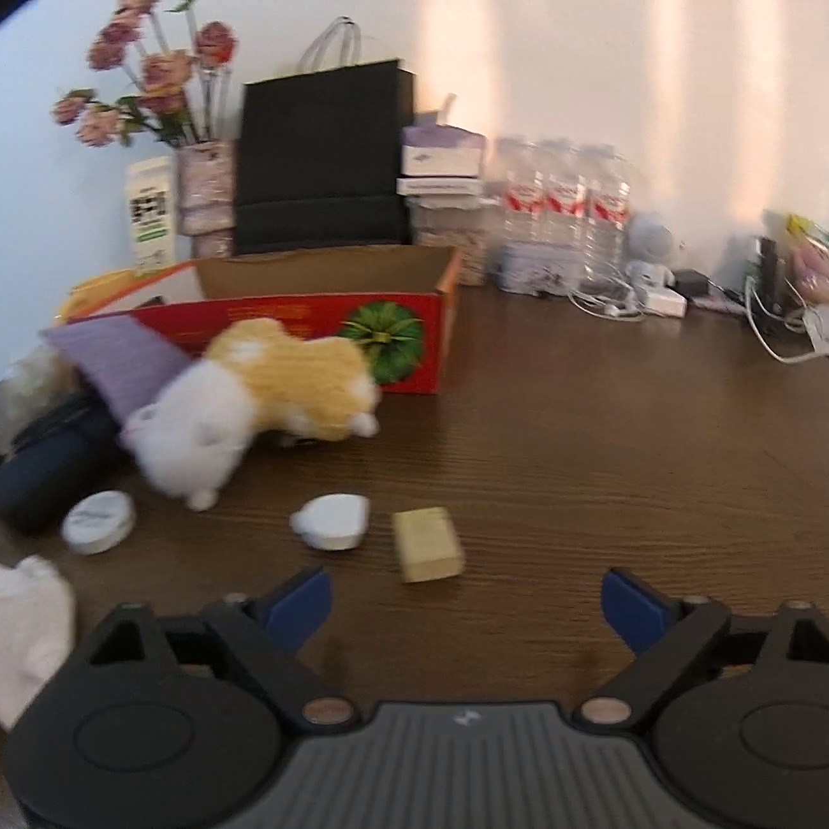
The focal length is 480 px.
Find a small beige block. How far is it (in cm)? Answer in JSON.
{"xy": [429, 551], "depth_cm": 18.4}
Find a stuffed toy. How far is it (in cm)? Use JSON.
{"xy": [259, 378], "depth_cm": 22.6}
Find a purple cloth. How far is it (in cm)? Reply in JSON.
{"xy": [128, 361], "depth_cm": 23.3}
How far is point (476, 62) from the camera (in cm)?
53.1
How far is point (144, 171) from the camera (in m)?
0.496
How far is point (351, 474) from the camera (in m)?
0.245
